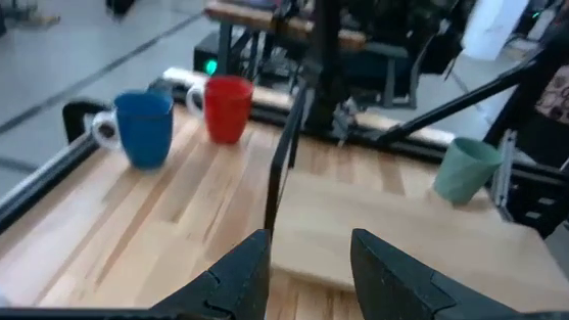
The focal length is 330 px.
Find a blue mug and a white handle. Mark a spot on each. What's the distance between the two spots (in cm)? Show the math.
Blue mug: pixel (141, 119), depth ≈ 46.7 cm
White handle: pixel (104, 119), depth ≈ 48.2 cm
Offset in the image plane ≈ 6.1 cm
Depth offset = 48.2 - 46.7 = 1.5 cm
Distance = √(offset in the image plane² + depth offset²) = √(6.1² + 1.5²) = 6.3 cm
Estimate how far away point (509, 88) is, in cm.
61.8
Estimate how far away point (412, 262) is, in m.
0.080
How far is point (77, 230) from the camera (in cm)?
41.7
